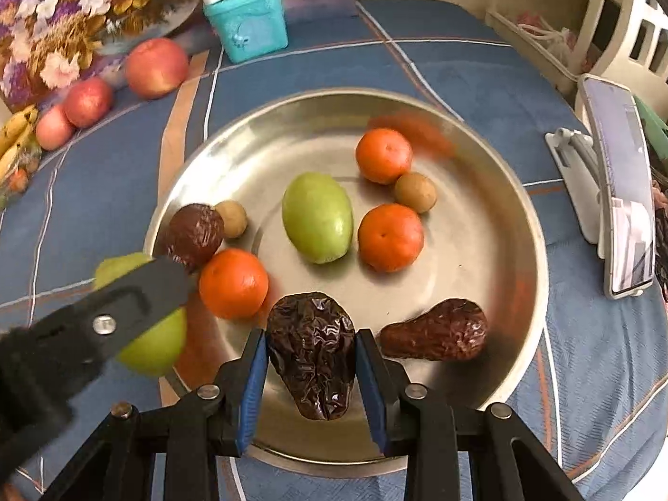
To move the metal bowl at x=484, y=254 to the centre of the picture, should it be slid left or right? left
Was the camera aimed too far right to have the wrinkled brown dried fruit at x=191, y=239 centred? yes
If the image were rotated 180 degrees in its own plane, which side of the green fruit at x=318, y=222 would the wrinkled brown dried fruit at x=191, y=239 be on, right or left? right
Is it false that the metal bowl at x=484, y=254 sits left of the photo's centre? yes
